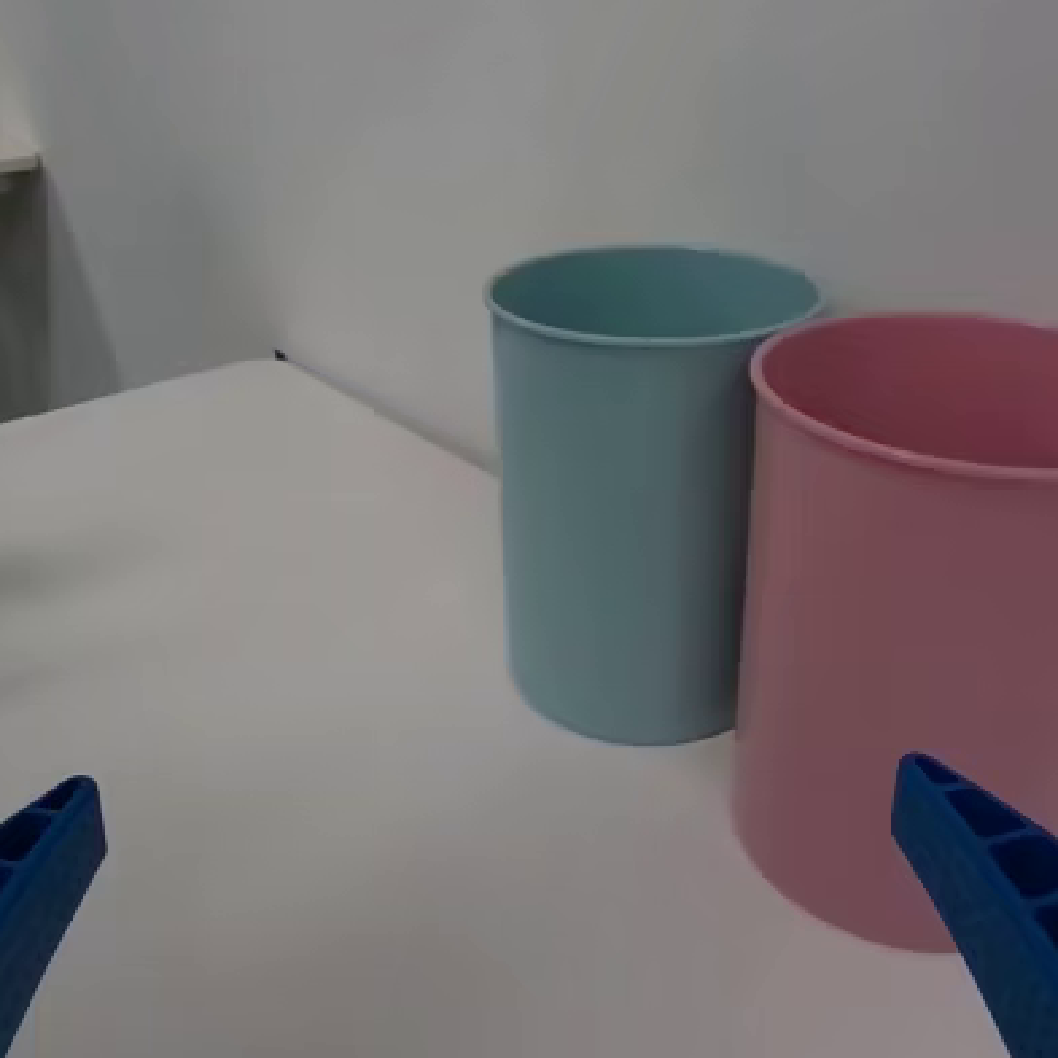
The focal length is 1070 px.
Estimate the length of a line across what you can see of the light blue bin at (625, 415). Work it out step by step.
Actual span ~ 26.5 cm
Opposite edges: (654, 249), (654, 741)
Span in the image = 741 - 249 = 492 px
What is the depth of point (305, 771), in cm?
54.3
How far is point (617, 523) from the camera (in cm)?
49.1
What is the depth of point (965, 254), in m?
0.486
